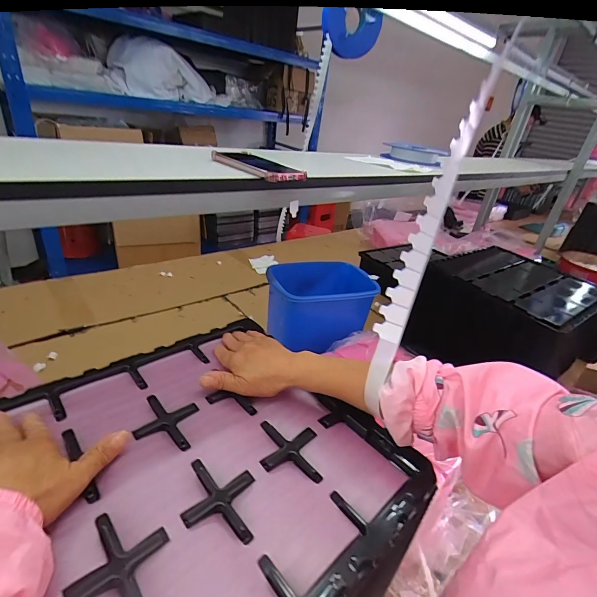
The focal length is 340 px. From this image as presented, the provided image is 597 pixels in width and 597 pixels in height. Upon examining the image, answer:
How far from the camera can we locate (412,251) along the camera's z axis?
0.358 metres

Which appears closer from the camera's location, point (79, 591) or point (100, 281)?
point (79, 591)

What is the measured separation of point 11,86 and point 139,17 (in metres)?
0.813

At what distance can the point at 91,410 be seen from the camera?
0.364 metres

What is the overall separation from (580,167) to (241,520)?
219.1 cm

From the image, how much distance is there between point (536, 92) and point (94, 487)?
97.27 inches

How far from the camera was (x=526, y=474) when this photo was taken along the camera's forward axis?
0.852 ft

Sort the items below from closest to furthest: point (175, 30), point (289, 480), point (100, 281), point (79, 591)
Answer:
point (79, 591) → point (289, 480) → point (100, 281) → point (175, 30)

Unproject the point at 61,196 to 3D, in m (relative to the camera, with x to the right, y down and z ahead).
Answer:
(-0.251, -0.108, 0.363)

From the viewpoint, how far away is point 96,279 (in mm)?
1091

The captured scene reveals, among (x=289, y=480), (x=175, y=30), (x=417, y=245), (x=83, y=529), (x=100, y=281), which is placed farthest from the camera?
(x=175, y=30)

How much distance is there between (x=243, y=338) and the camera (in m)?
0.472

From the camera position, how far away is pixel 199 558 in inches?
10.16

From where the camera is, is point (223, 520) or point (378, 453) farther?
point (378, 453)

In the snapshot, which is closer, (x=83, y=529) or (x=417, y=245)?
(x=83, y=529)

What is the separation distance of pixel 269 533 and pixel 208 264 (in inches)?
44.01

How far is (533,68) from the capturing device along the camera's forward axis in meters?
1.773

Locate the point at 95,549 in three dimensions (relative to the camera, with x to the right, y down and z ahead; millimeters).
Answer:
(-150, 185, 252)

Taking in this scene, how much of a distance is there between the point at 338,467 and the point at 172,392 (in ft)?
0.677

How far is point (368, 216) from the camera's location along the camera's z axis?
1.746 metres

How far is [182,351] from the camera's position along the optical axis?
1.508 ft

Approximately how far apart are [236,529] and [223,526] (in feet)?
0.036

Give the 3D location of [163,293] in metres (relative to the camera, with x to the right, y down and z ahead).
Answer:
(-0.426, -0.015, 1.079)
